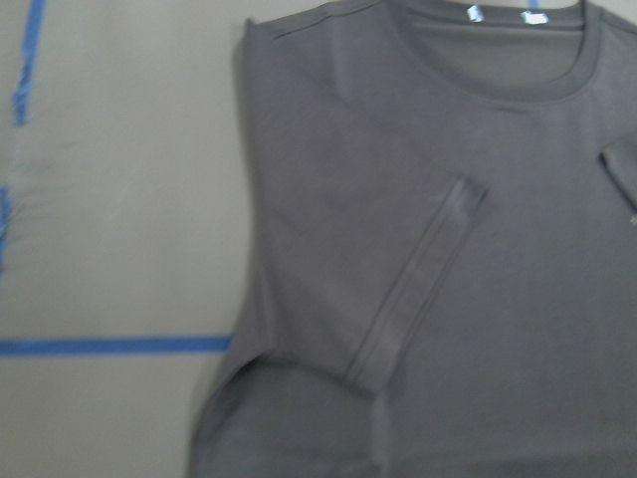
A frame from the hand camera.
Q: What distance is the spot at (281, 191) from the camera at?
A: About 28.4 centimeters
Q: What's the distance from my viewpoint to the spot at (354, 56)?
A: About 31.2 centimeters
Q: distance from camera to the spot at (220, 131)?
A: About 28.9 centimeters
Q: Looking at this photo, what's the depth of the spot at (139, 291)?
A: About 26.3 centimeters
